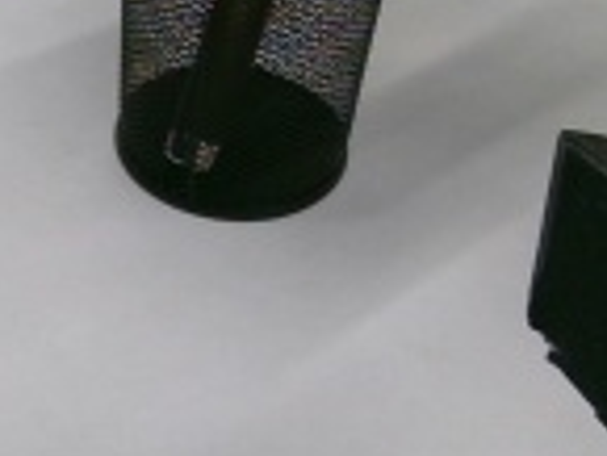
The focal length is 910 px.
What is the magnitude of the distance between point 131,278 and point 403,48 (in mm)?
174

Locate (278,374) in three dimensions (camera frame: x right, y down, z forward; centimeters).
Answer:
(-0.8, 4.1, 26.1)

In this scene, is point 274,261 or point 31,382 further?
point 274,261

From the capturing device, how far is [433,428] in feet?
0.84

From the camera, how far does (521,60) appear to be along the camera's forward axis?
396 mm

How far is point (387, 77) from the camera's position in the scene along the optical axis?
0.38 meters

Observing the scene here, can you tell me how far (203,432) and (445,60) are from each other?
0.21 metres

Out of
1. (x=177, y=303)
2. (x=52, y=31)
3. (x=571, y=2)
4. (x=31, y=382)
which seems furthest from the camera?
(x=571, y=2)

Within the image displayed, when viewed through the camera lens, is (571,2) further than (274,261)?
Yes

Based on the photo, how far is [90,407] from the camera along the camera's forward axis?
0.24 metres

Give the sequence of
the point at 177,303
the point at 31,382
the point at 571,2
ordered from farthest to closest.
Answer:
1. the point at 571,2
2. the point at 177,303
3. the point at 31,382

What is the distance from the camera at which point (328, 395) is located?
25.9cm

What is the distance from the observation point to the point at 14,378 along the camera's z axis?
0.24 m

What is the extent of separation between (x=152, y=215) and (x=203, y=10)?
0.08m

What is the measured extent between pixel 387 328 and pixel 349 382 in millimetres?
24

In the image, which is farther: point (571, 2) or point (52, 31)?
point (571, 2)

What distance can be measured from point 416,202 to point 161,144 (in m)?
0.09

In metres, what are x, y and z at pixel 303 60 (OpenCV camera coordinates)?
(-0.001, -0.049, 0.266)

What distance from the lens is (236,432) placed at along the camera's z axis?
0.804 feet

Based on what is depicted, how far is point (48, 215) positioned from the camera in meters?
0.29

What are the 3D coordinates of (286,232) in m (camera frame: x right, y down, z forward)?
(-0.007, 0.001, 0.302)

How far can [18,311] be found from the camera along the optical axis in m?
0.26

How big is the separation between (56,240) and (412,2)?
0.21 meters
